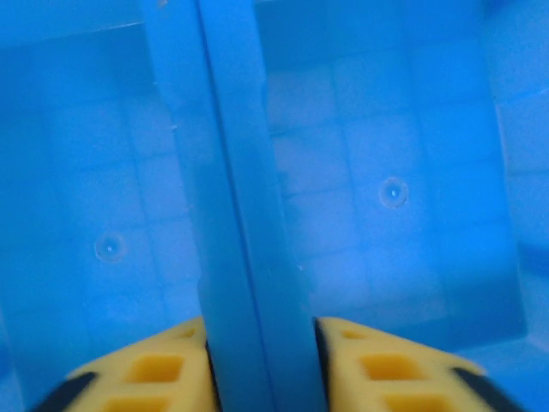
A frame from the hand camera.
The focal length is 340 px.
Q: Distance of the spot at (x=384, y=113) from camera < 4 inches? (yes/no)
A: No
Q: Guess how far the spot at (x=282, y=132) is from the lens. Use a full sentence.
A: The range from the camera to the spot at (x=282, y=132) is 6.9 inches.
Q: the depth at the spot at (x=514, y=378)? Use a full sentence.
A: Along the camera's viewing axis, the spot at (x=514, y=378) is 6.6 inches out.
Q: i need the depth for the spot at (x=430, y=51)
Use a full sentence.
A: By my estimate, the spot at (x=430, y=51) is 6.9 inches from the camera.
